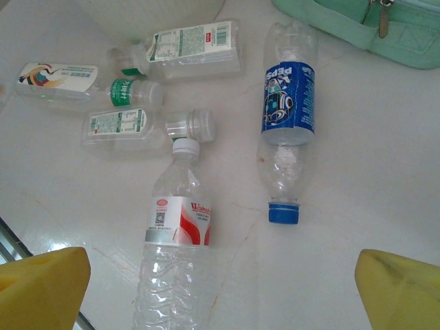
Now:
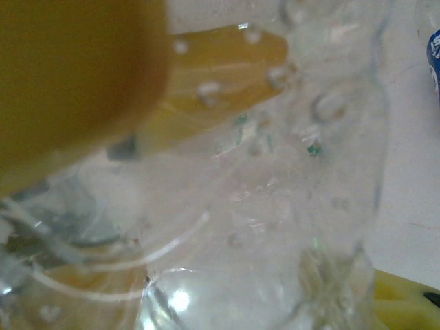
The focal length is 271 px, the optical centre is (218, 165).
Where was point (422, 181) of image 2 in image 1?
[245, 174]
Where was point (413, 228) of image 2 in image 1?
[232, 206]
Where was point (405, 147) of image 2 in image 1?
[241, 147]
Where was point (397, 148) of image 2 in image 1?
[236, 147]
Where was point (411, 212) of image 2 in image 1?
[234, 194]
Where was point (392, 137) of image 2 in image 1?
[235, 137]
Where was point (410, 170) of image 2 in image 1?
[240, 165]
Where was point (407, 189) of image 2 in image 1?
[235, 178]
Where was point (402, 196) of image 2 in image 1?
[231, 183]
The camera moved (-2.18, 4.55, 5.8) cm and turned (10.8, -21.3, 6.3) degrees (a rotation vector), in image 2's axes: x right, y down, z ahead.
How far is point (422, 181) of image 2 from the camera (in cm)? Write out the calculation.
Match in image 1: (245, 174)
Lens distortion: small
Without the rotation = (245, 174) rotated by (-10.8, 21.3, -6.3) degrees = (362, 221)
Shift in x = 362 - 422 = -60 px
Pixels from centre = 362 - 218 = 144 px
Depth = (focal length * move right - pixels from centre * move ahead) / shift = (271 * (-2.18) - 144 * 5.8) / (-60) = (-590.78 - 835.2) / (-60) = -1425.98 / (-60) = 23.8 cm
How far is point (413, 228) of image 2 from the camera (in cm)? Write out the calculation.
Match in image 1: (232, 206)
Lens distortion: small
Without the rotation = (232, 206) rotated by (-10.8, 21.3, -6.3) degrees = (352, 260)
Shift in x = 352 - 413 = -61 px
Pixels from centre = 352 - 218 = 134 px
Depth = (focal length * move right - pixels from centre * move ahead) / shift = (271 * (-2.18) - 134 * 5.8) / (-61) = (-590.78 - 777.2) / (-61) = -1367.98 / (-61) = 22.4 cm
